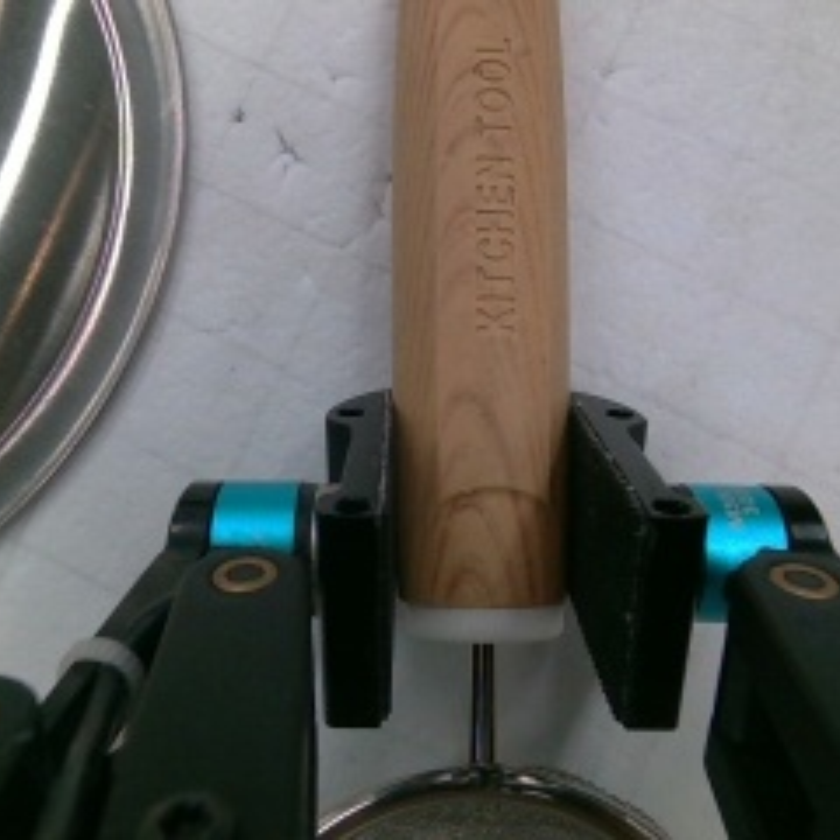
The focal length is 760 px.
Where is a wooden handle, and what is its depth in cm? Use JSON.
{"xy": [481, 386], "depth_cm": 8.1}
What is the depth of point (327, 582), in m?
0.07
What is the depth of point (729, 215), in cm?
11.4
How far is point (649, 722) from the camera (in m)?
0.07
